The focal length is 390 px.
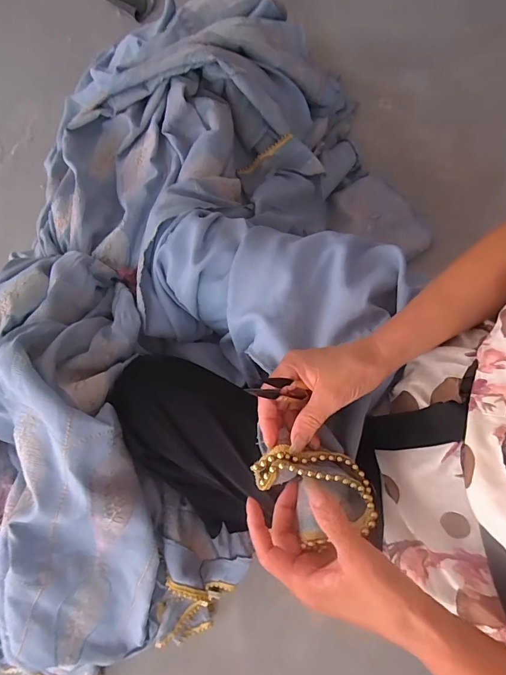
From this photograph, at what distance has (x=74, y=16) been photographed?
1.120 m

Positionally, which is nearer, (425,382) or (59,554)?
(425,382)

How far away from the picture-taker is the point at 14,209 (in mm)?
940

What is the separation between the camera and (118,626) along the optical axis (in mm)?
505

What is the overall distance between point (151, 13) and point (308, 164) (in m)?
0.801

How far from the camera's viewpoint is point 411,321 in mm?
339

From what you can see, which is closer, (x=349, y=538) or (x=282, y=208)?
(x=349, y=538)

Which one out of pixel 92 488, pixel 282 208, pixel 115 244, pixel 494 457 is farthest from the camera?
pixel 282 208

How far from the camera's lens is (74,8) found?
1.105 meters

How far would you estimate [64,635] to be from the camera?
47.2 cm

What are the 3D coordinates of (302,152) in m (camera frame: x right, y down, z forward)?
(0.092, -0.344, 0.719)

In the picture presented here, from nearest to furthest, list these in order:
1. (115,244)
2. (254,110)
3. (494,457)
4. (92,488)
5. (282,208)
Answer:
1. (494,457)
2. (92,488)
3. (115,244)
4. (282,208)
5. (254,110)

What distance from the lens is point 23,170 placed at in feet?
3.083

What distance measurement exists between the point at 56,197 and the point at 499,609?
701 millimetres

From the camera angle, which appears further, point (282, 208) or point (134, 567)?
point (282, 208)

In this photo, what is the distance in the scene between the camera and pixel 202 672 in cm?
64.0

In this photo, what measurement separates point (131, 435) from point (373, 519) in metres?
0.263

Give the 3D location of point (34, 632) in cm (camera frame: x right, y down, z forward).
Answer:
(-24.6, 33.2, 45.2)

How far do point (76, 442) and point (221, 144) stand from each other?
48.1 centimetres

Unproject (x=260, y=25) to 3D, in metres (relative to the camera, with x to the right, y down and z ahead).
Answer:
(0.016, -0.649, 0.795)

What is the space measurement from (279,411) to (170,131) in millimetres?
504

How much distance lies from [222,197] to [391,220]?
0.469 metres

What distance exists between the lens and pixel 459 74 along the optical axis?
45.04 inches
